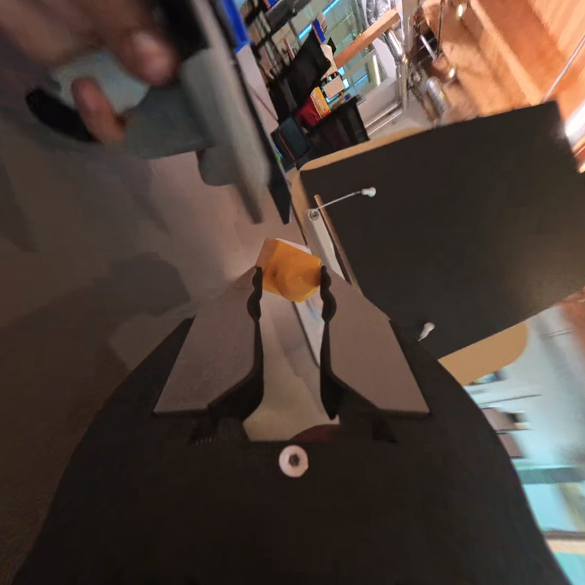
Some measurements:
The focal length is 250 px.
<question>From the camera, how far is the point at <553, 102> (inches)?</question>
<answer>15.5 inches</answer>
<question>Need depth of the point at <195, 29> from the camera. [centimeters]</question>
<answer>9.0 centimeters</answer>
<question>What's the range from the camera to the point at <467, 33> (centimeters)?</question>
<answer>439.0 centimeters</answer>
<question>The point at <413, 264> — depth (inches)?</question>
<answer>12.5 inches</answer>
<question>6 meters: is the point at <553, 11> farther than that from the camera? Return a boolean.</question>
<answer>false</answer>
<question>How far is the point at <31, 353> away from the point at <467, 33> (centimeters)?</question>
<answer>710.4 centimeters</answer>
